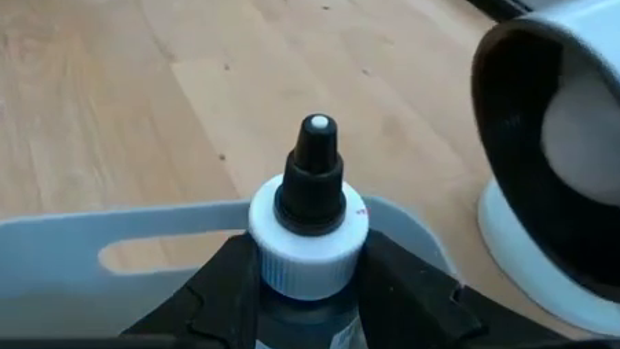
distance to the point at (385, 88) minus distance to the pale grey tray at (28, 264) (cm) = 20.7
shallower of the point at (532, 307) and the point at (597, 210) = point at (597, 210)
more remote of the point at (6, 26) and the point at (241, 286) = point at (6, 26)
